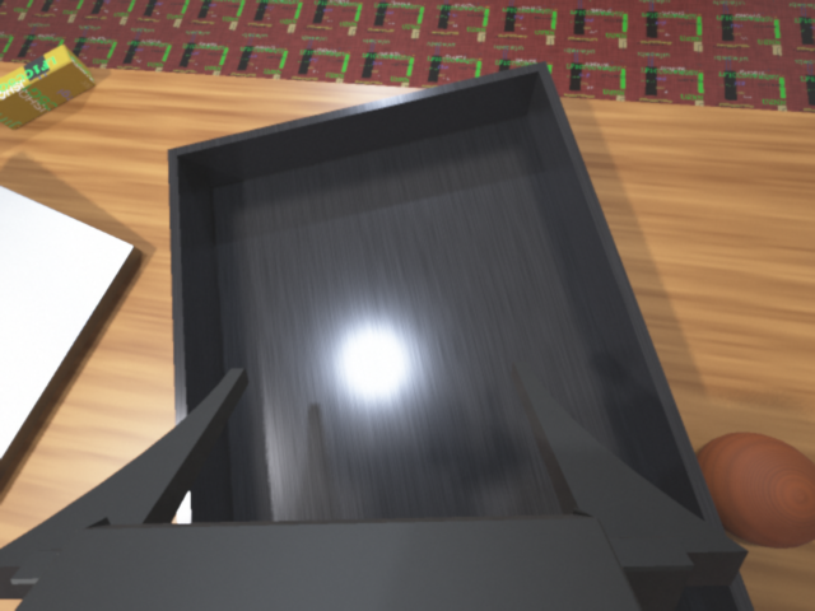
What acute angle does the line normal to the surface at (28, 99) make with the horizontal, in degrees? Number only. 0
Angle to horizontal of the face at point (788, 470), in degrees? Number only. 24
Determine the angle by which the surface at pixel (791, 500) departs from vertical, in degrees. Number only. 81
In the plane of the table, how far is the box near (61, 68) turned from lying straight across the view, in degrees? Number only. 32
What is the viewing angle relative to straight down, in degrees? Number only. 17
